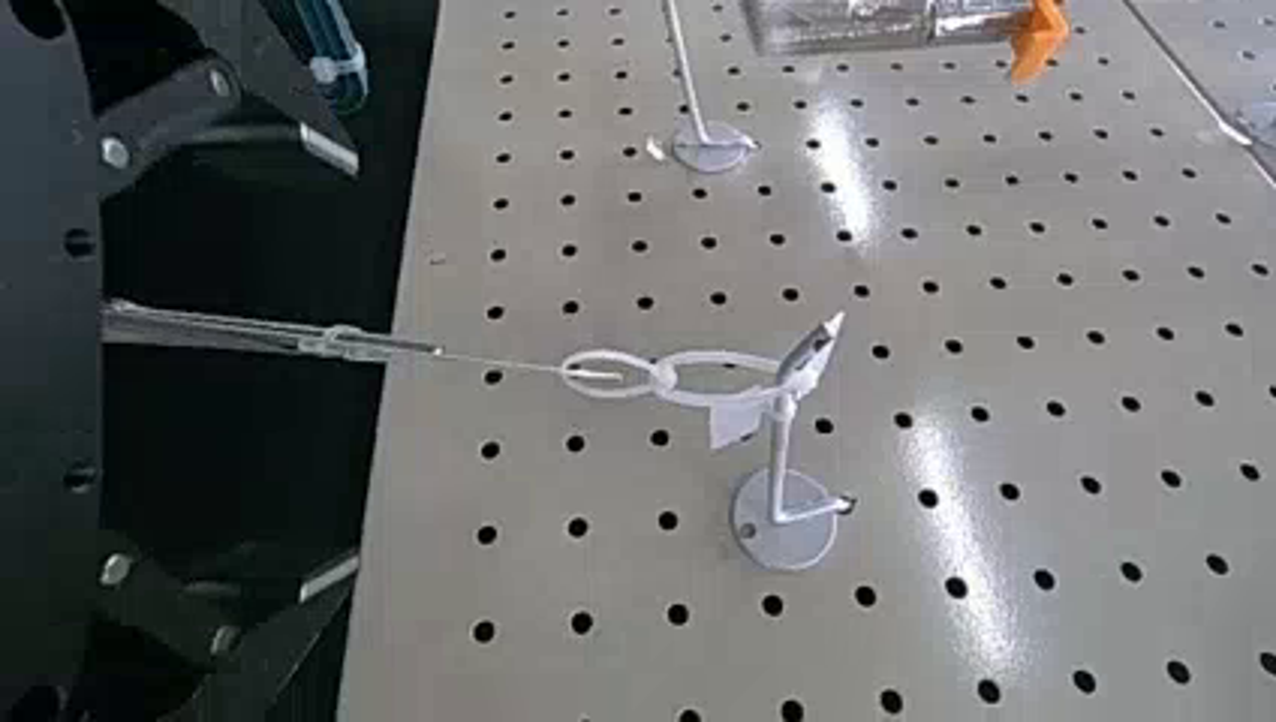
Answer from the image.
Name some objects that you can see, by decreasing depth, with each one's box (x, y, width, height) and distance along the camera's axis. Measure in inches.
- white metal hook stand: [662, 0, 93, 174], 11.9 in
- orange plastic clip: [1011, 0, 60, 81], 8.3 in
- white metal hook stand: [731, 316, 124, 256], 8.1 in
- white plastic loop: [560, 349, 228, 99], 5.9 in

